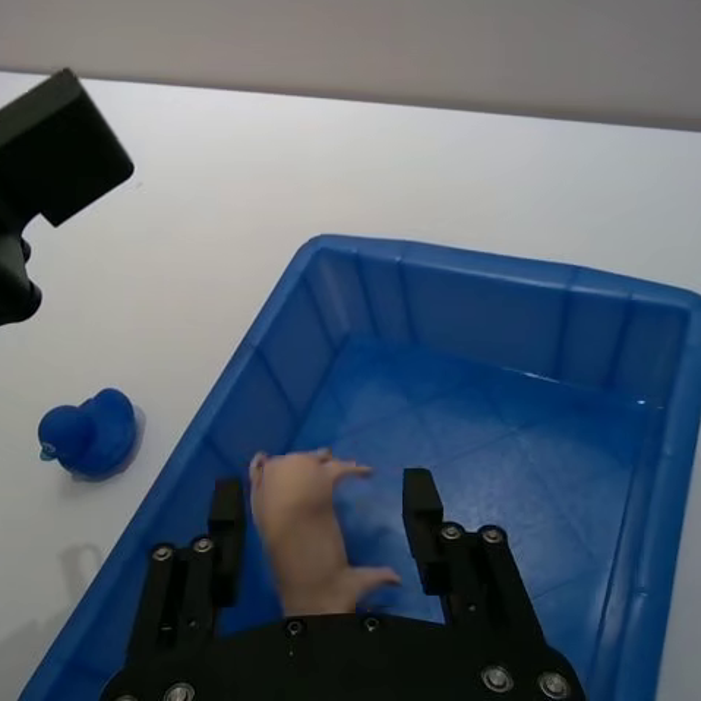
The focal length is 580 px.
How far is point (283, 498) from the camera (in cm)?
22.8
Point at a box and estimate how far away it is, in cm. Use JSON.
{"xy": [498, 270], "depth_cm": 25.1}
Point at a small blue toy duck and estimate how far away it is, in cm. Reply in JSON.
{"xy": [90, 435], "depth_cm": 31.0}
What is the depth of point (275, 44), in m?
0.497
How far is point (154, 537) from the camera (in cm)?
22.7
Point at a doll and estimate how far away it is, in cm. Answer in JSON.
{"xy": [302, 536], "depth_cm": 22.4}
